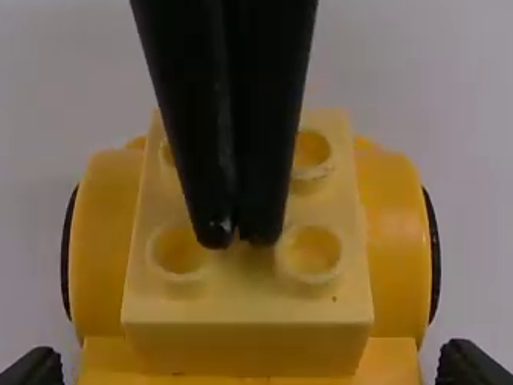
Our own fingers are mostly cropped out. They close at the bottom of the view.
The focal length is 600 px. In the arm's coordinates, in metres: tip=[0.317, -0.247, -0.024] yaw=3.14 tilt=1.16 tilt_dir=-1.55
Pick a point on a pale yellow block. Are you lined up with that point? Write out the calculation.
Pale yellow block: pixel (249, 304)
Where the gripper would land if it went straight down: (249, 378)
Gap right in the picture ≈ 0.002 m
Gap up in the picture ≈ -0.002 m
Picture right, in the arm's axes = (cos(yaw), sin(yaw)) = (cos(3.14), sin(3.14)) = (-1.000, 0.002)
Picture up, in the arm's axes = (-sin(yaw), cos(yaw)) = (-0.002, -1.000)
Move = gap right · picture right + gap up · picture up = 0.002 · (-1.000, 0.002) + (-0.002) · (-0.002, -1.000) = (-0.002, 0.002) m
Target = tip + move = (0.317, -0.247) + (-0.002, 0.002) = (0.315, -0.245) m
Distance to move = √((-0.002)² + 0.002²) = 0.003 m
Lined up (within 0.02 m)? 0.003 < 0.02, so yes
